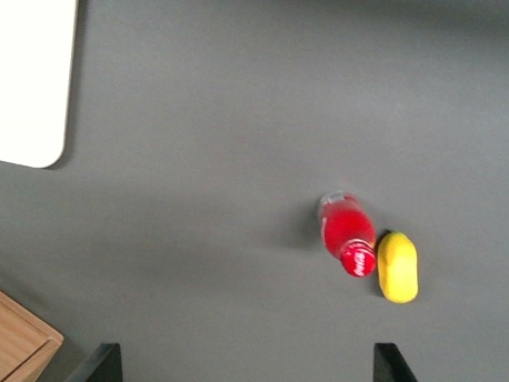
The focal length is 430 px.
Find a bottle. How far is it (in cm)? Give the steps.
Location: (347, 227)
Edges: (324, 245), (371, 222)
Size in pixels = sqrt((371 - 324)**2 + (245 - 222)**2) = 52 px
True size ~ 5.3 cm
Depth = focal length * true size / size in pixels = 430 * 5.3 / 52 = 43.8 cm
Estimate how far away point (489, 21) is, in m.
0.477
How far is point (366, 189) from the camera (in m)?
0.520
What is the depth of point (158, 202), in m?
0.534
